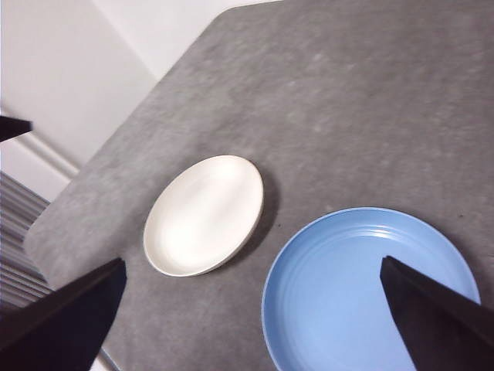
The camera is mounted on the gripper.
Prompt: How long is a straight line from the fingertips to the blue plate at column 328, row 320 (cm)?
Response: 26.4 cm

Prompt: How long is a straight line from the fingertips to the white plate at column 203, row 218 (cm)?
Response: 40.0 cm

